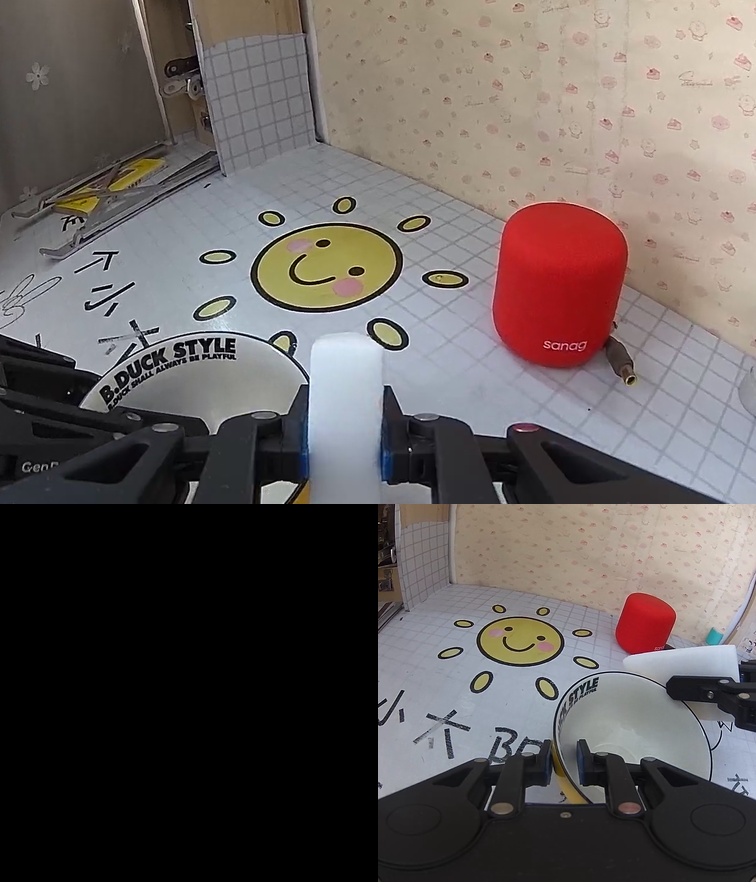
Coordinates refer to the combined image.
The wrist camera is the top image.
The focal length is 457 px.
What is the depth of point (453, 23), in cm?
32.8
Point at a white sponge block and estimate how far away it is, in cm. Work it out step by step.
Pixel: (346, 408)
Endpoints: (308, 426), (381, 427)
Size in the image = sqrt((381 - 308)**2 + (427 - 426)**2) = 73 px
Physical size ~ 1.7 cm
Depth = focal length * physical size / size in the image = 457 * 1.7 / 73 = 10.6 cm
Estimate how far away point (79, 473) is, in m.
0.065
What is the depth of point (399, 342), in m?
0.291
